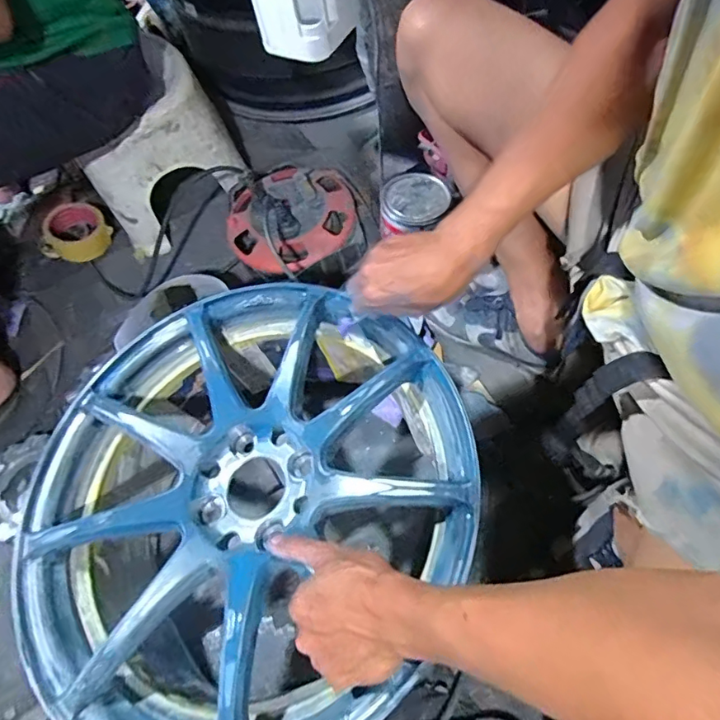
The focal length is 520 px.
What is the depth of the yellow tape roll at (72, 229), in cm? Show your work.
Opposite edges: (40, 232), (113, 232)
Physical size ≈ 12.4 cm
Apparent size = 113 - 40 = 73 px
Depth = focal length * physical size / apparent size = 520 * 12.4 / 73 = 88.3 cm
